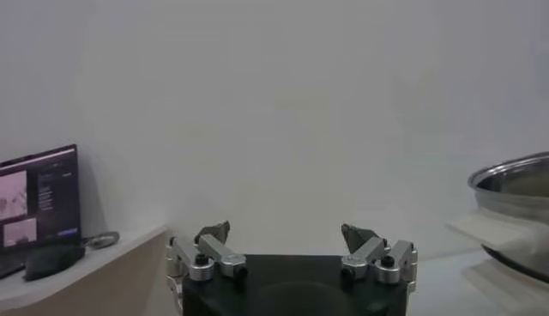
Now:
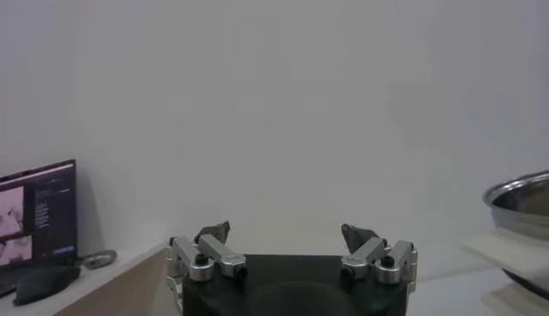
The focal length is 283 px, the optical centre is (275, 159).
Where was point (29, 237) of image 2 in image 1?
[33, 219]
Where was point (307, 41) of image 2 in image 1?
[305, 27]
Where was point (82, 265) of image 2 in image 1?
[87, 246]
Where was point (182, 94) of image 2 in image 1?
[180, 79]
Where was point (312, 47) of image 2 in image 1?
[310, 33]
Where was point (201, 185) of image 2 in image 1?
[200, 170]
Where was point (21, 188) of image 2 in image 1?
[23, 172]
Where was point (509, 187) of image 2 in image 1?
[494, 171]
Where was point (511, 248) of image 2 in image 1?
[489, 226]
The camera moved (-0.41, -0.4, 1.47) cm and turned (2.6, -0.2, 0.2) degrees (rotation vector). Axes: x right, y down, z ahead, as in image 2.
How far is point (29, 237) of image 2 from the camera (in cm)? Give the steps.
Match in image 1: (33, 219)
Lens distortion: small
Corrected for the turn = (33, 219) rotated by (-2.6, 0.2, -0.2) degrees = (32, 233)
Shift in y = 233 - 237 = -4 px, too small to triangulate
Estimated depth ~ 68.8 cm
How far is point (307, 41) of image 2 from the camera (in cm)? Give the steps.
Match in image 1: (305, 27)
Lens distortion: small
Corrected for the turn = (305, 27) rotated by (-2.6, 0.2, -0.2) degrees = (305, 42)
Shift in x = 305 - 307 = -2 px, too small to triangulate
Estimated depth ~ 63.0 cm
